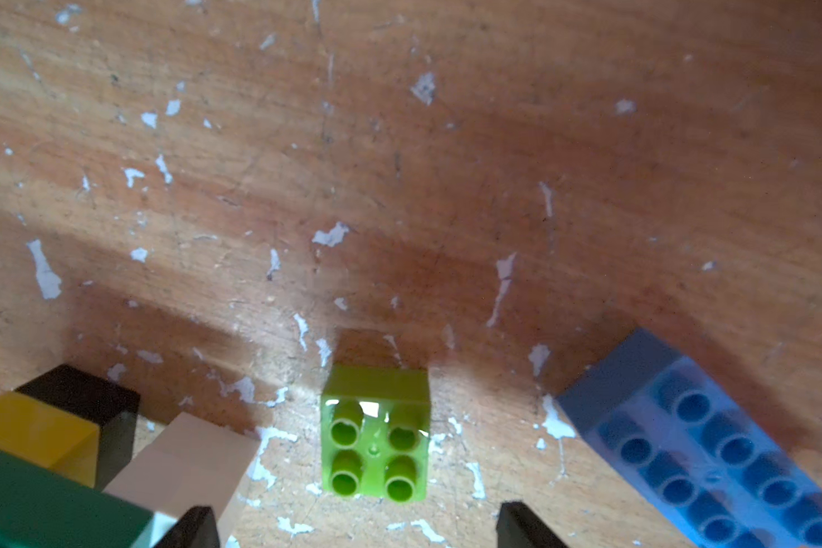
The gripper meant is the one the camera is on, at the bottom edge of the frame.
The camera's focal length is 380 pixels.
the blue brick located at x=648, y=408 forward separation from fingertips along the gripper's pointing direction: 1.5 cm
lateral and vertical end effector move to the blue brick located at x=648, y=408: right by 7.6 cm, up by 2.3 cm
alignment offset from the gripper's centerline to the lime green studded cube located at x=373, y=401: right by 0.4 cm, up by 1.9 cm
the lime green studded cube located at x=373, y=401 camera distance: 10.6 cm
